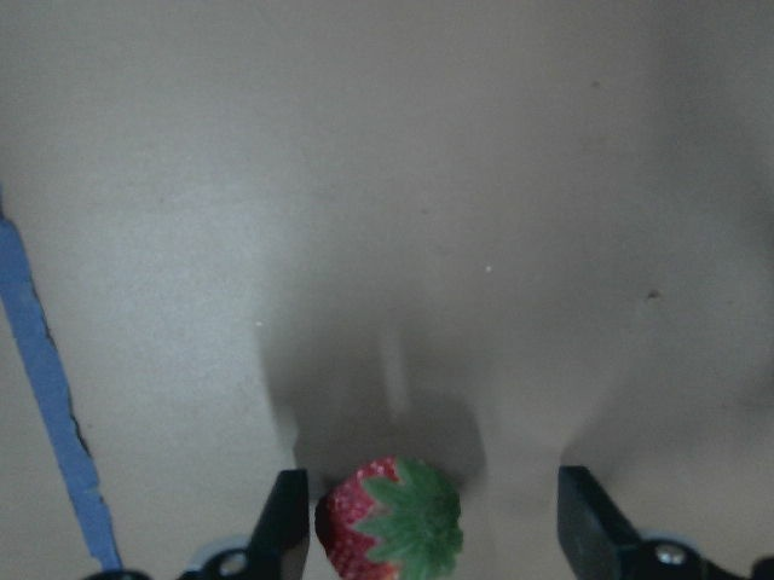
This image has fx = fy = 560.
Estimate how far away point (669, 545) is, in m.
0.107
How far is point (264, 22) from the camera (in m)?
0.116
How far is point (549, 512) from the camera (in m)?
0.153
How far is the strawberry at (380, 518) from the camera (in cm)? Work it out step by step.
Actual span ≈ 3.5 cm
Edges: (316, 518), (457, 518)
Span in the image = 457 - 316 = 141 px
Depth = focal length × actual span / span in the image = 560 × 3.5 / 141 = 13.9 cm
